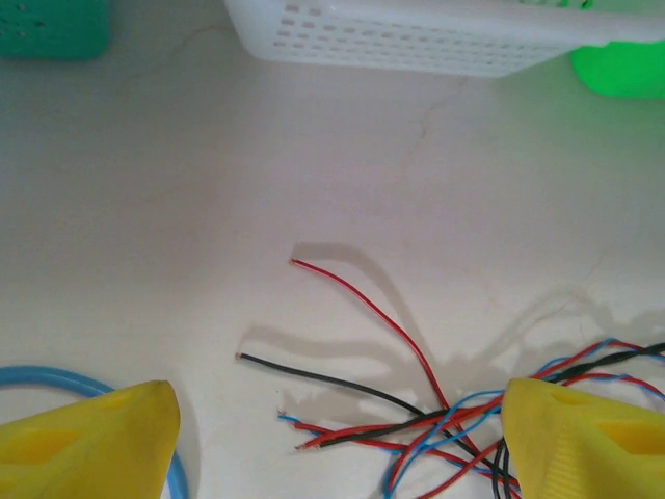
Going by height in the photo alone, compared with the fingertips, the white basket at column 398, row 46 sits higher.
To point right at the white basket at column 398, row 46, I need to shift 3.3 centimeters right and 7.6 centimeters up.
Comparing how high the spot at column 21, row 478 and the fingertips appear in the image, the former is lower.
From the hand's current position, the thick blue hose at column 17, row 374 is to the left.
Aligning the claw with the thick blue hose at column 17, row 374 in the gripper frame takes 15.5 centimeters left and 6.7 centimeters down.
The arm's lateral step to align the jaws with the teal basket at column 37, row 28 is 13.6 centimeters left.
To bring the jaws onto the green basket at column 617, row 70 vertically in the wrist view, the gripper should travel 6.2 centimeters up.
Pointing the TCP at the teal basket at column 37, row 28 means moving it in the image up.
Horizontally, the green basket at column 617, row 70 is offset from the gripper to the right.
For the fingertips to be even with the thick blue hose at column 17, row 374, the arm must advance 7.9 centimeters.
